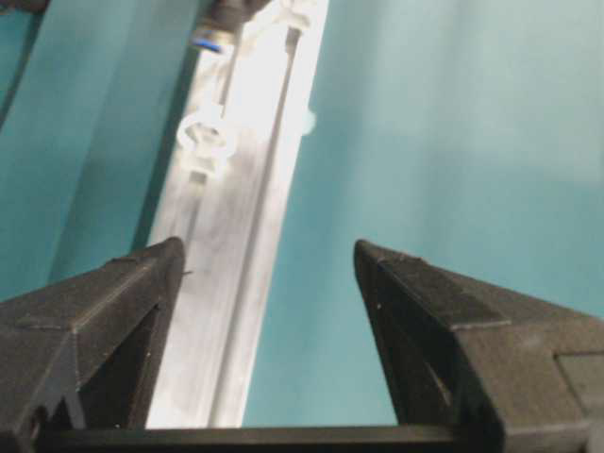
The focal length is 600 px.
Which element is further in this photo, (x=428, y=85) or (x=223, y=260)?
(x=428, y=85)

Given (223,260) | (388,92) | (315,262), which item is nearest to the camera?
(223,260)

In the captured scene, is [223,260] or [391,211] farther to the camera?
[391,211]

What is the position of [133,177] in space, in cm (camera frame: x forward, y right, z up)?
(30.7, -8.0, 2.3)

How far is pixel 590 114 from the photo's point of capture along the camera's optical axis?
1.247 feet

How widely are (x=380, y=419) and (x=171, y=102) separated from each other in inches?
7.80

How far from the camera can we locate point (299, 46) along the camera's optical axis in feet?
1.063

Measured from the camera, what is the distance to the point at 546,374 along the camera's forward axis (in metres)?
0.075

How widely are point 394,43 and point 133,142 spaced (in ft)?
0.549

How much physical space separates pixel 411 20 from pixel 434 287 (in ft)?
0.987

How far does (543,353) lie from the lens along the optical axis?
79 millimetres

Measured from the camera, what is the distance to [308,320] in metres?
0.309

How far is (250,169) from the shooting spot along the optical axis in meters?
0.303

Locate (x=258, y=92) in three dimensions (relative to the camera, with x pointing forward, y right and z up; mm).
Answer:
(315, -17, 68)

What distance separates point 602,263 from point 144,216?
26.5 centimetres

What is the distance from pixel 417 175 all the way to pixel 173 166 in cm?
14.0

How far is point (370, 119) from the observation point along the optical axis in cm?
34.7

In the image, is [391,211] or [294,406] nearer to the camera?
[294,406]

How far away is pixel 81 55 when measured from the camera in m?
0.318

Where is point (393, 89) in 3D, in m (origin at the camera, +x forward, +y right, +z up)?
(0.355, 0.060, 0.079)

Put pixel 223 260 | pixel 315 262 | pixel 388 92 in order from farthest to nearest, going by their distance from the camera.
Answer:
pixel 388 92 > pixel 315 262 > pixel 223 260

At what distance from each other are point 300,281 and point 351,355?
0.046 metres

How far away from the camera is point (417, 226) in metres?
0.336
